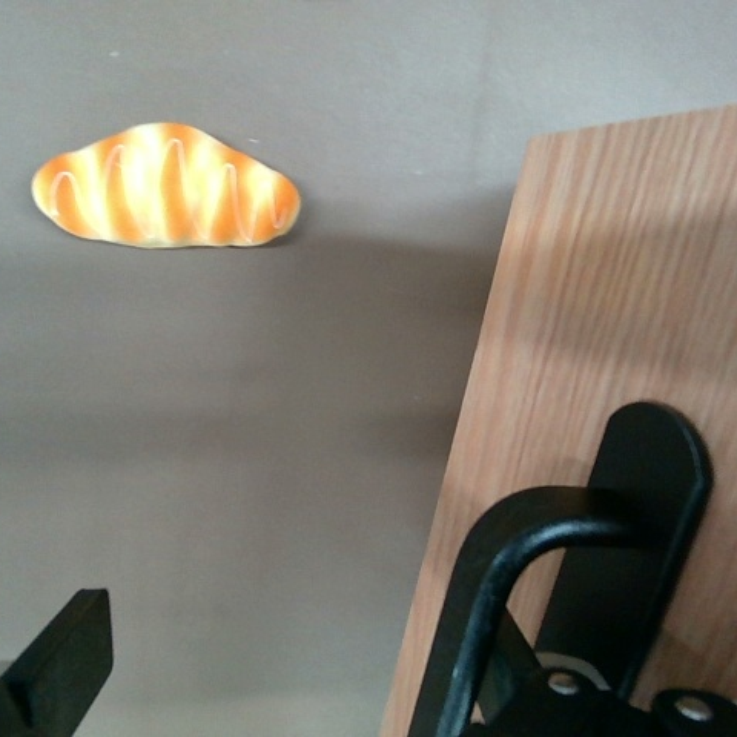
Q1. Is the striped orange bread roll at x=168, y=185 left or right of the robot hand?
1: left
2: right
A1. 1

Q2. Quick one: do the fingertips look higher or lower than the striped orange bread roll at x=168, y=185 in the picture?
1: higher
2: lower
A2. 2

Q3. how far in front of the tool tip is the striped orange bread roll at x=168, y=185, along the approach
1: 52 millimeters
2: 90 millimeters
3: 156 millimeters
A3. 3

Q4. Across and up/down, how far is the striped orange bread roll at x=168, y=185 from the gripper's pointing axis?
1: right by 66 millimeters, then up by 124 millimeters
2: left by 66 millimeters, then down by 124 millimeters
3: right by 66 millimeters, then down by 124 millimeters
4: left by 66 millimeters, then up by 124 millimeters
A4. 4

